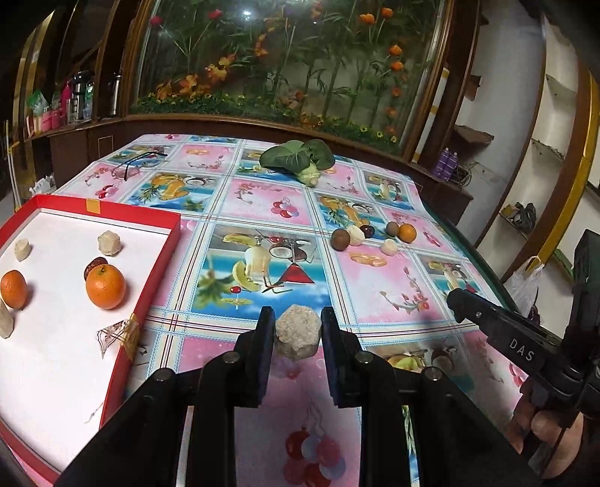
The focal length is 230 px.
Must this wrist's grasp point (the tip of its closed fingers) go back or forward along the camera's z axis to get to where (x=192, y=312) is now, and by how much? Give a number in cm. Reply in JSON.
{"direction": "forward", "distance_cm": 3.2}

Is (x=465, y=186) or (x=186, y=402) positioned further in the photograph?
(x=465, y=186)

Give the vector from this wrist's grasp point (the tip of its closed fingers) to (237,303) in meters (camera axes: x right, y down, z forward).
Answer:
(-0.048, 0.006, 0.051)

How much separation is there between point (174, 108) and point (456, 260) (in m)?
1.39

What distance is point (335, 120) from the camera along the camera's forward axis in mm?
1161

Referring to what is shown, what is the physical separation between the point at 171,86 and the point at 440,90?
1688mm

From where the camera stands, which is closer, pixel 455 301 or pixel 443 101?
pixel 455 301

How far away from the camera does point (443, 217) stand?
496mm

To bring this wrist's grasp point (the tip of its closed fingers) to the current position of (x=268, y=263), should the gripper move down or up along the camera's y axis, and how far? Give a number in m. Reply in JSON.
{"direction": "up", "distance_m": 0.025}

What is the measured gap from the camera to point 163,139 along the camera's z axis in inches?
17.70

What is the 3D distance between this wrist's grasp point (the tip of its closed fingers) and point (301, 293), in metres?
0.08

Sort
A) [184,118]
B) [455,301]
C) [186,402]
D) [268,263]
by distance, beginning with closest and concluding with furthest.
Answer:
[186,402]
[455,301]
[268,263]
[184,118]

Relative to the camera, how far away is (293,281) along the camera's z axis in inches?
8.53

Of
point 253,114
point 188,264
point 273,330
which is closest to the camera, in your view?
point 273,330

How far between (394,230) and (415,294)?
12.5cm

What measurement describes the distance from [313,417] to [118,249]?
0.22m

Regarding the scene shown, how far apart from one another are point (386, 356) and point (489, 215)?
1.60m

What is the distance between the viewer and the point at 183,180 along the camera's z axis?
1.075 feet

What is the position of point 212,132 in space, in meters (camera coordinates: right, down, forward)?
(-0.443, -0.635, 1.036)

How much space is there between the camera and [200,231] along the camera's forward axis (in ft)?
0.78

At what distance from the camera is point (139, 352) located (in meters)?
0.12

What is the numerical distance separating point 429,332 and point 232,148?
1.614 feet

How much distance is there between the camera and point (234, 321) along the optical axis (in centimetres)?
16.7

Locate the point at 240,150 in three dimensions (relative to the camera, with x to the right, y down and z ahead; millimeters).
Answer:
(-124, -227, 460)

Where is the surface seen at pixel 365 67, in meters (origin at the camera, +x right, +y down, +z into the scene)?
(0.394, -1.072, 0.965)

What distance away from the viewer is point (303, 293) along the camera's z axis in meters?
0.21

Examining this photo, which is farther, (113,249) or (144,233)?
(144,233)
